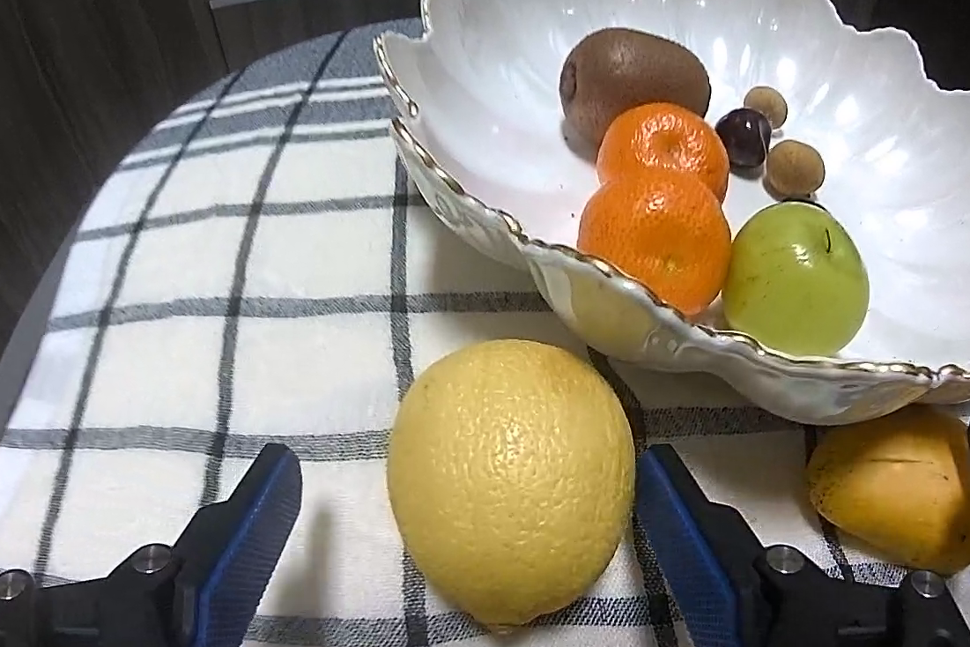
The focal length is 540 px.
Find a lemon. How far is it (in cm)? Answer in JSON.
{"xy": [509, 475], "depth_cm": 9.5}
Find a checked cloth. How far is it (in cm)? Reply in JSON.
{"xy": [260, 280], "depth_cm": 19.3}
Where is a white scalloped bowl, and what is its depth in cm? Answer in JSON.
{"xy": [490, 85], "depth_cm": 22.1}
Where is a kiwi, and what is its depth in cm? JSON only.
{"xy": [617, 70], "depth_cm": 18.6}
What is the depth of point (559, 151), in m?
0.224
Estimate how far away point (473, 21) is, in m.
0.218
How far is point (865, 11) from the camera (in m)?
0.564
